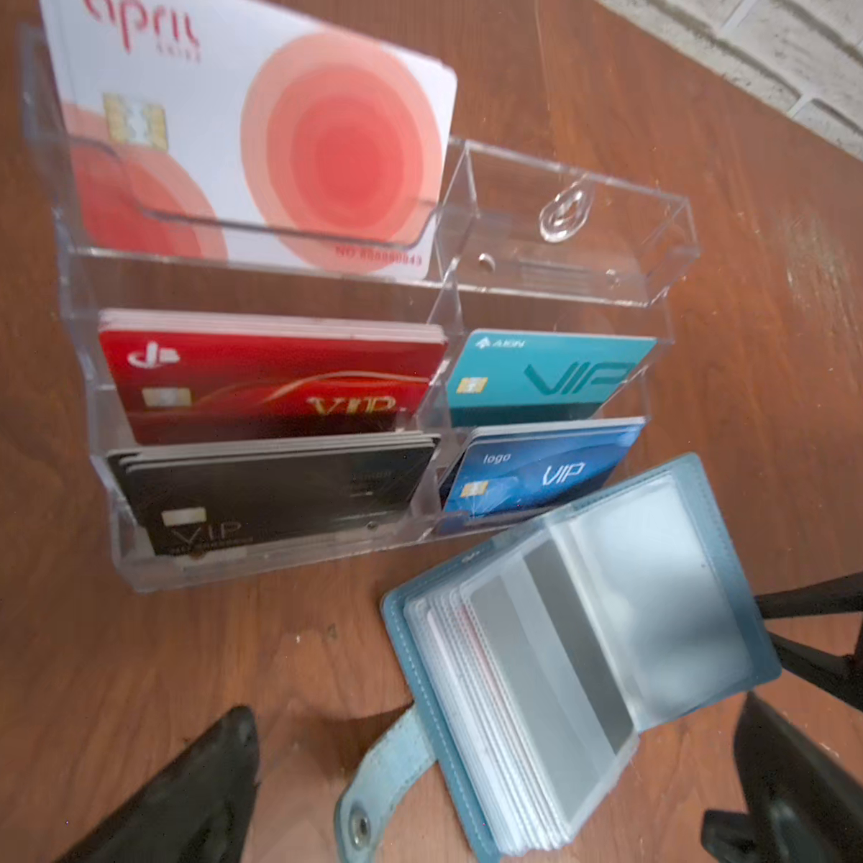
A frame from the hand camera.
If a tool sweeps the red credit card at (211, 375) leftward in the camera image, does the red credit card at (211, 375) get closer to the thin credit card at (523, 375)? No.
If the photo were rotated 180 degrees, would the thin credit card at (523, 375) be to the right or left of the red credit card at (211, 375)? Left.
